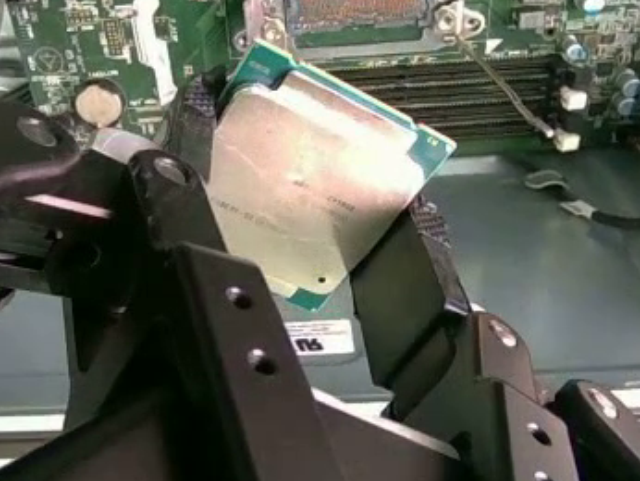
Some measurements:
is the surface at (376,189) closer than 300 mm to the camera
(Y/N)
Y.

Work out how far the surface at (507,13) is from the camera's viewpoint. Answer in millimetres.
303

What's the spatial distance between the surface at (245,12) and the surface at (348,426)? Answer in millimetres.
222

Any idea how far the surface at (282,2) is from the surface at (507,13)? Answer in millimetres.
92

How far away does the surface at (369,326) sit from the point where this was shot? Answer in millimetres.
153

Work out how far the surface at (169,165) is from the camera's viewpoint. Answer in millimetres.
118

Does the surface at (348,426) appear deeper in the image than the surface at (282,2)? (Y/N)
N.

